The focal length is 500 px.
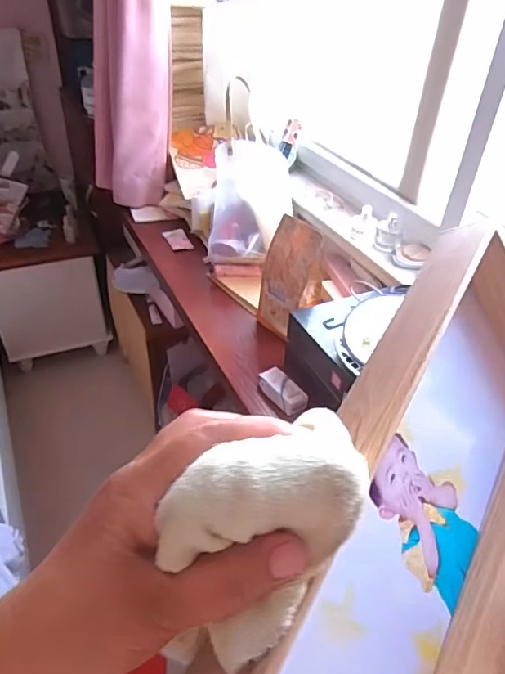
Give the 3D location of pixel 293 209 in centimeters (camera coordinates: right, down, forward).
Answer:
(10.0, -30.8, 121.0)

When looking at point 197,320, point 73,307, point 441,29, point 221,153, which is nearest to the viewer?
point 441,29

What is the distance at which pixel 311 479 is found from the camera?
0.615ft

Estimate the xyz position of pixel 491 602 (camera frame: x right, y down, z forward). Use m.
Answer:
(0.148, 0.165, 0.309)

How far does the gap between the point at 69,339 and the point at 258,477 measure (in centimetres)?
197.0

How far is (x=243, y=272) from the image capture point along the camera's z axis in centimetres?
114.6

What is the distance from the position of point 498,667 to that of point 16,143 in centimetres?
212.5

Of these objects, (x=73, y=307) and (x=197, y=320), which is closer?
(x=197, y=320)

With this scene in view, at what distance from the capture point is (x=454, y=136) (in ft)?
2.903

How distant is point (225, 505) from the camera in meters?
0.181

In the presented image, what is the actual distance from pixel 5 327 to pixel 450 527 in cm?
185.0

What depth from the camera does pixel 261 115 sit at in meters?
1.329

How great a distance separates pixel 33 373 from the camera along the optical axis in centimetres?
205.9

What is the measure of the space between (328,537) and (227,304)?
3.617 feet

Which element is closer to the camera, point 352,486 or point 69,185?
point 352,486

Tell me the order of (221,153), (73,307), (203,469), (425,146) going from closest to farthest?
(203,469) < (425,146) < (221,153) < (73,307)

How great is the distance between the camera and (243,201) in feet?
3.744

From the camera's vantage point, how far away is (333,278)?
3.669ft

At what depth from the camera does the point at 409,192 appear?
1.061 meters

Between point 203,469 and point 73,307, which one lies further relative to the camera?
point 73,307

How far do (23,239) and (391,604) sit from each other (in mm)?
1795

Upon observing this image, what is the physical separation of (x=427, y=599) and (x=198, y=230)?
1.096 m

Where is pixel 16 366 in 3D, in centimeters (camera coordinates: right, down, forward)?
(-93.6, 11.5, 198.1)
